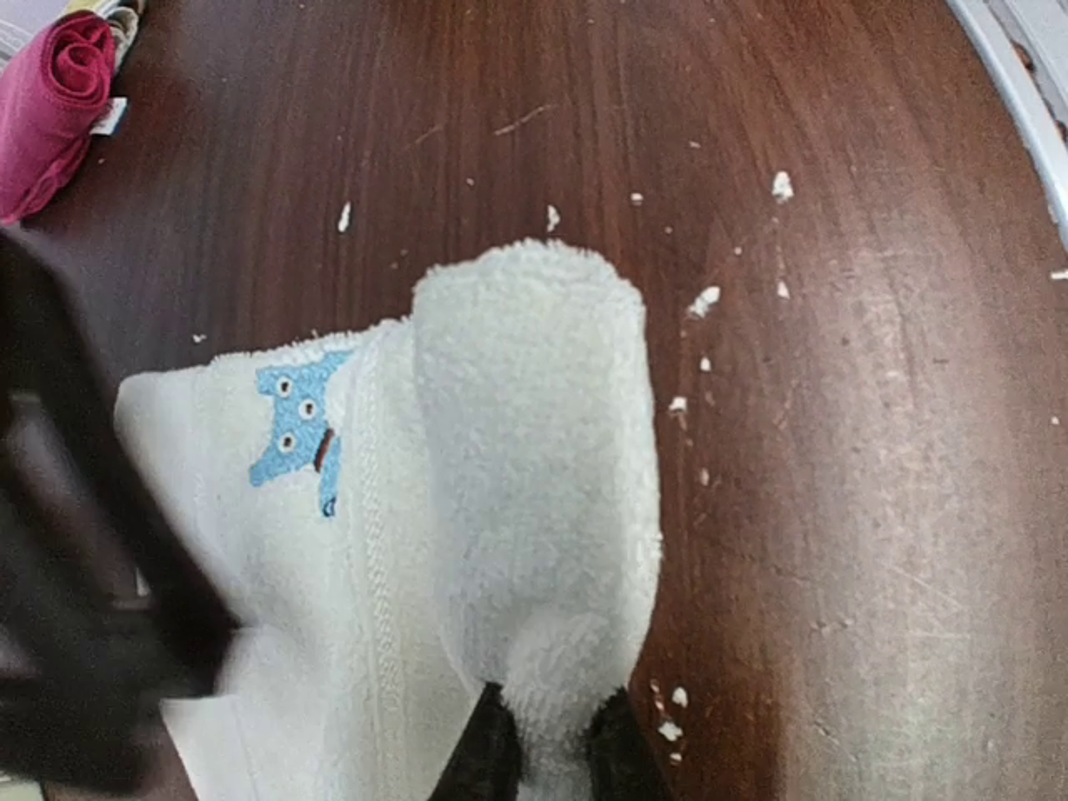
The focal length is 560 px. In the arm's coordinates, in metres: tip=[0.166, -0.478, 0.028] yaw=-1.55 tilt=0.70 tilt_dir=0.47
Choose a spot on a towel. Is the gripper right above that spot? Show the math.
Towel: pixel (418, 499)
Spot straight below the gripper: (580, 685)
Gap right in the picture ~ -0.028 m
Gap up in the picture ~ 0.039 m
Picture right, in the arm's axes = (cos(yaw), sin(yaw)) = (cos(-1.55), sin(-1.55)) = (0.021, -1.000)
Picture up, in the arm's axes = (-sin(yaw), cos(yaw)) = (1.000, 0.021)
Move = gap right * picture right + gap up * picture up = -0.028 * (0.021, -1.000) + 0.039 * (1.000, 0.021) = (0.038, 0.029) m
Goal = tip + move = (0.166, -0.478) + (0.038, 0.029) = (0.204, -0.449) m
Length of the move = sqrt(0.038**2 + 0.029**2) = 0.048 m
Lined up (within 0.02 m)? 0.048 >= 0.02, so no
